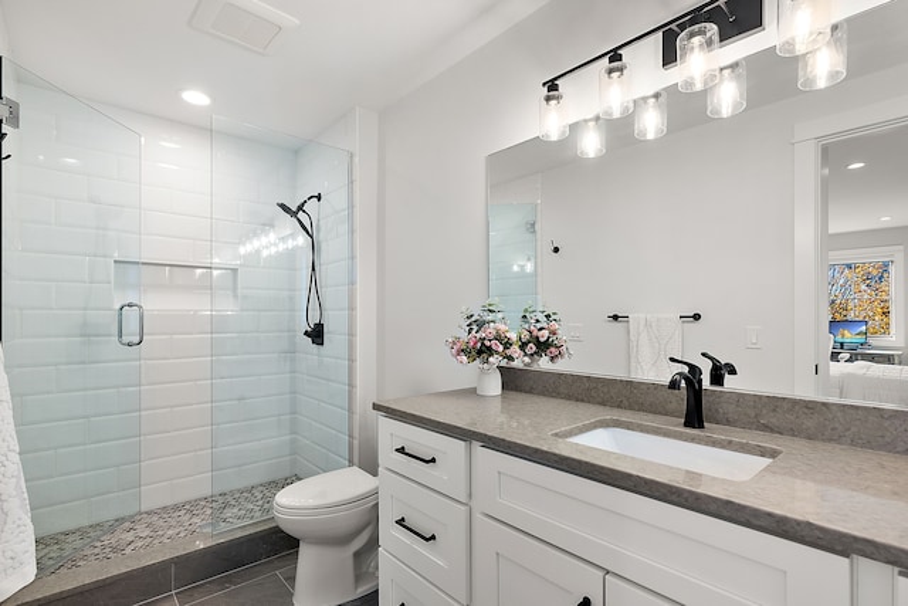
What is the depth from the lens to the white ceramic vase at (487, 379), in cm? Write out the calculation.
Opposite edges: (489, 364), (489, 396)
Actual size parallel to the image plane ≈ 12.8 cm
Size in pixels = 396 − 364 = 32 px
Focal length ≈ 460 px
Depth = focal length × actual size ÷ size in pixels = 460 × 12.8 ÷ 32 = 184.0 cm
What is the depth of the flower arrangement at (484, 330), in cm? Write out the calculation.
Opposite edges: (445, 342), (519, 342)
Actual size parallel to the image plane ≈ 28.9 cm
Size in pixels = 519 − 445 = 74 px
Depth = focal length × actual size ÷ size in pixels = 460 × 28.9 ÷ 74 = 179.6 cm
